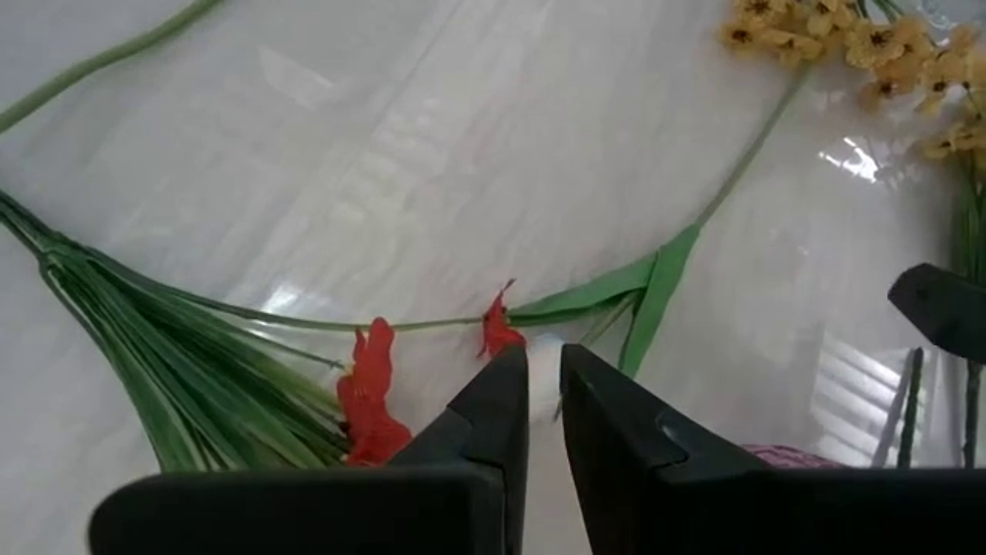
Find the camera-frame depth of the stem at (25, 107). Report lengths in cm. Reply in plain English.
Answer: In this image, the depth of the stem at (25, 107) is roughly 19.7 cm.
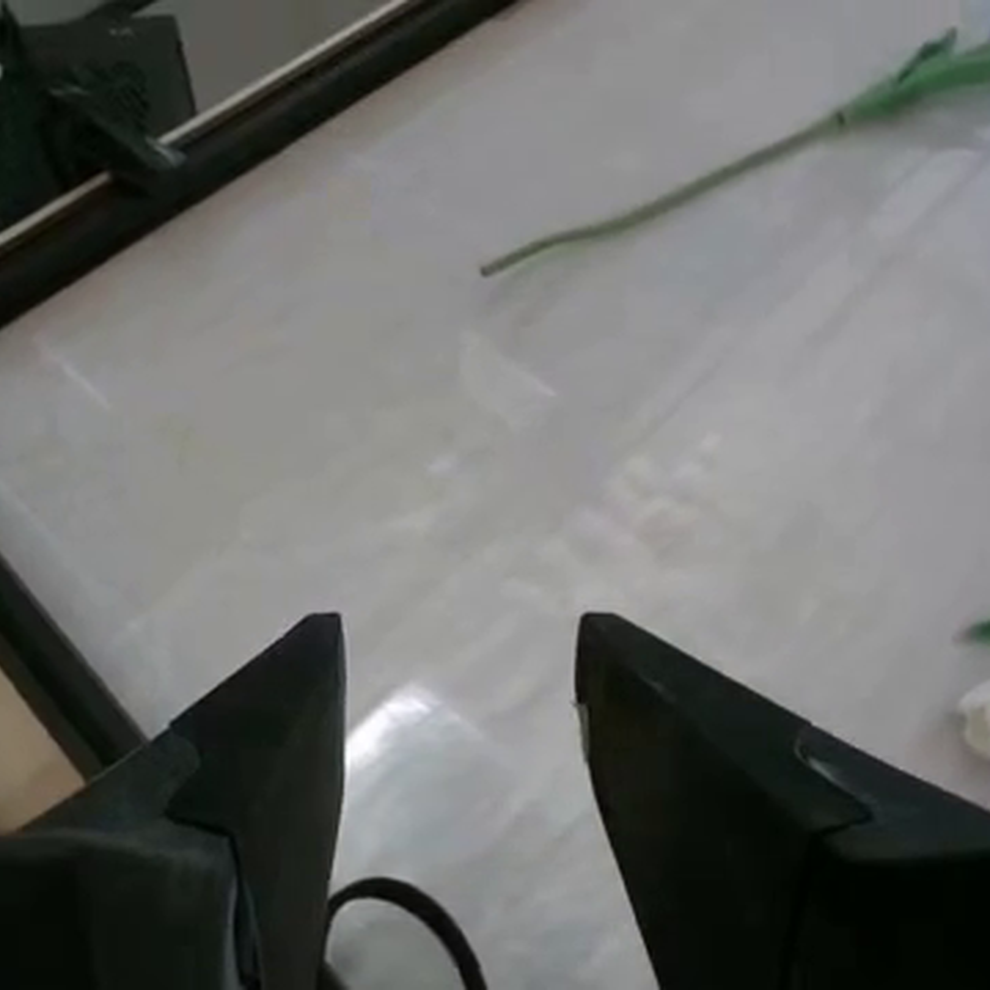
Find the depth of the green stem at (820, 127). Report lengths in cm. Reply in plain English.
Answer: In this image, the depth of the green stem at (820, 127) is roughly 42.0 cm.
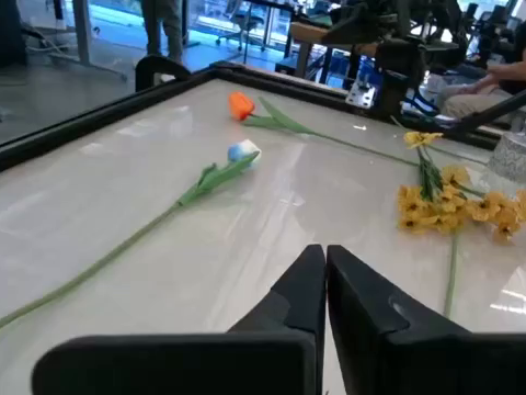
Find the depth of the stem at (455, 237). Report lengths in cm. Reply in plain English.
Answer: In this image, the depth of the stem at (455, 237) is roughly 40.3 cm.
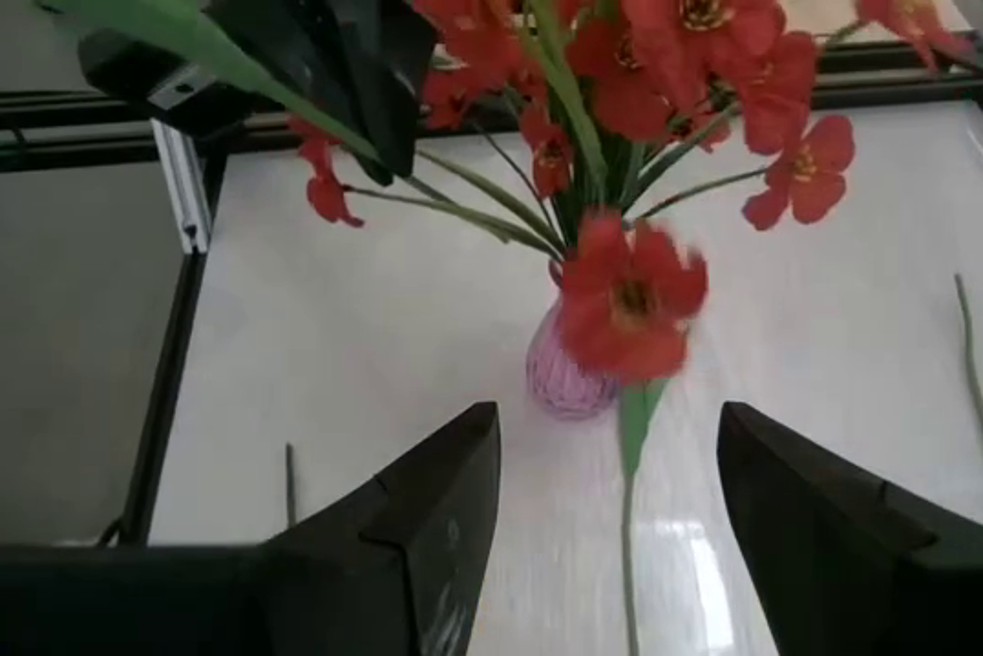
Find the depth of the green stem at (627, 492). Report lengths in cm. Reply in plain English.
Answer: In this image, the depth of the green stem at (627, 492) is roughly 39.2 cm.
